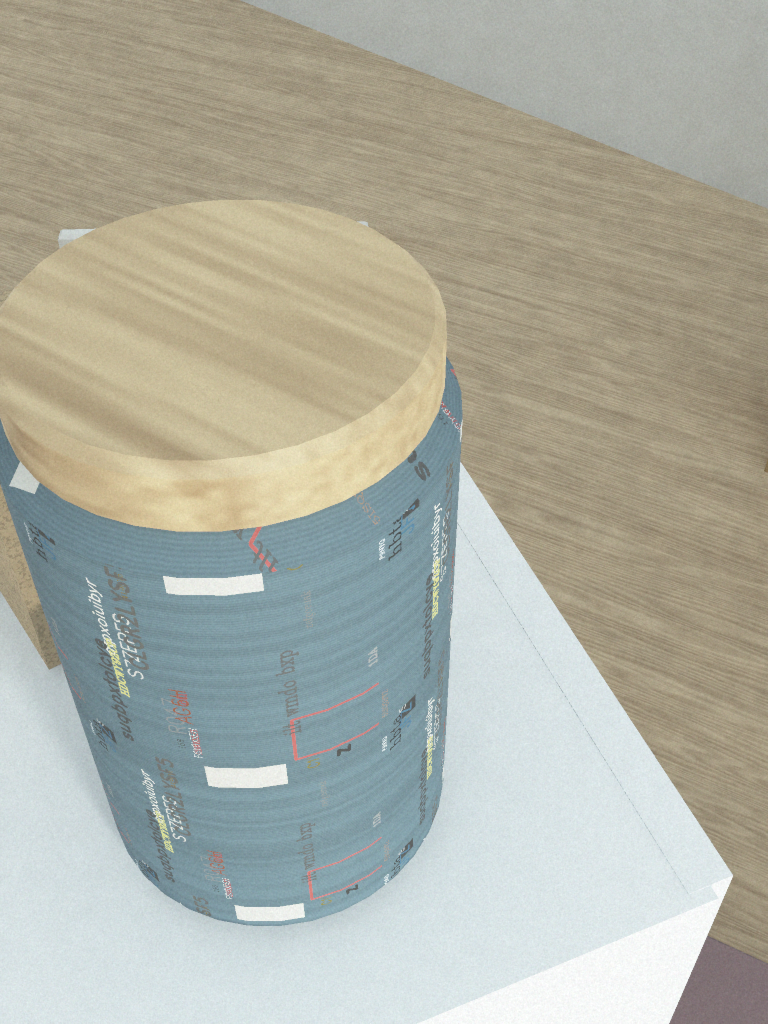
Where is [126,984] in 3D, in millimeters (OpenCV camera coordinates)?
(-59, 108, 262)

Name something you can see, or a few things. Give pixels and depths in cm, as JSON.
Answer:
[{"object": "jar", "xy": [243, 540], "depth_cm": 18.0}]

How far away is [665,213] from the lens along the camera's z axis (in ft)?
10.440

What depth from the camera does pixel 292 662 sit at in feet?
0.648

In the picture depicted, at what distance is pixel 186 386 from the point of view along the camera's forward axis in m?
0.181

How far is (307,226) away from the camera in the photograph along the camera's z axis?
0.701 feet

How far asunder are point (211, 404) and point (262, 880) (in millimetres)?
120

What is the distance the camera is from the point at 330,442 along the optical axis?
6.81 inches

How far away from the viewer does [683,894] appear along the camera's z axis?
277 millimetres

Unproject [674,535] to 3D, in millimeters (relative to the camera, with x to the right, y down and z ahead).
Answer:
(585, 47, 2323)

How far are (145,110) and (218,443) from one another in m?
3.757

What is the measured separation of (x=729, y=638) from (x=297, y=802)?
2026 mm

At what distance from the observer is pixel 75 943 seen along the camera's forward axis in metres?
0.269

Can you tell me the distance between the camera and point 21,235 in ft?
10.267

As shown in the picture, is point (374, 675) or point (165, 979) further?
point (165, 979)

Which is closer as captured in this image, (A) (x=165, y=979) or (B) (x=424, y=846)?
(A) (x=165, y=979)

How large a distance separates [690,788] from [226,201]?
1.854m

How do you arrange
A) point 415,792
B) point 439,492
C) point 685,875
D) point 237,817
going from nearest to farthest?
1. point 439,492
2. point 237,817
3. point 415,792
4. point 685,875
